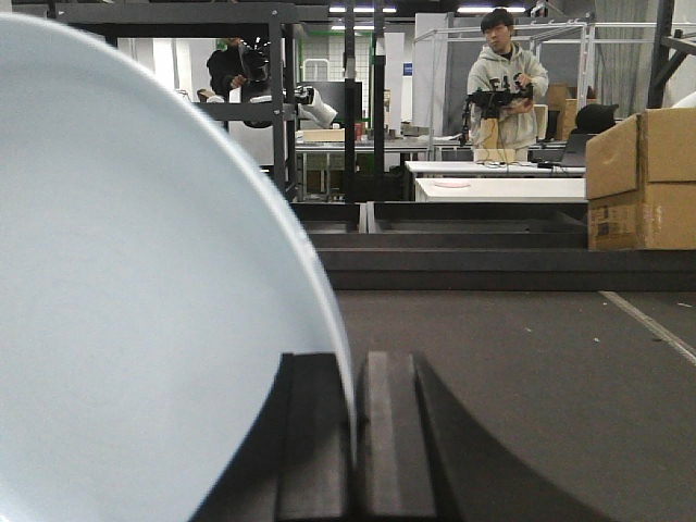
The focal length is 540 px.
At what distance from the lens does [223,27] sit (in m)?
1.70

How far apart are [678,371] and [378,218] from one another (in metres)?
1.25

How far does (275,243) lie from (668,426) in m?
0.65

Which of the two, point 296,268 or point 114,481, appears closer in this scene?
point 296,268

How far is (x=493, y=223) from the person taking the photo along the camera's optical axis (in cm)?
193.1

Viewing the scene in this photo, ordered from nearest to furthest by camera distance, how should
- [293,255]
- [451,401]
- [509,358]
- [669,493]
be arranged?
[451,401]
[293,255]
[669,493]
[509,358]

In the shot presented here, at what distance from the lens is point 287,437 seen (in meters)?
0.08

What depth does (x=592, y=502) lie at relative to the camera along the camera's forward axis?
50.3 cm

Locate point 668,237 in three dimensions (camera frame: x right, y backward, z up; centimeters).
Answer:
(58.6, -98.8, 1.0)

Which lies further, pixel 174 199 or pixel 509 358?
pixel 509 358

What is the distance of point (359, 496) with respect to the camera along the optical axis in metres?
0.07

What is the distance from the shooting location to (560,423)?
623mm

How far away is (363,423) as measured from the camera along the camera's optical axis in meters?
0.09

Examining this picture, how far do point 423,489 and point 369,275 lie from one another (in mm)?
971

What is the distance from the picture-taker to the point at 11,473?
0.16m

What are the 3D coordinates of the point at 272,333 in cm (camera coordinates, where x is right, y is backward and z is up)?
(-2.0, -14.2, -2.4)

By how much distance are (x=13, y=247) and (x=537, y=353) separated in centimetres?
75.5
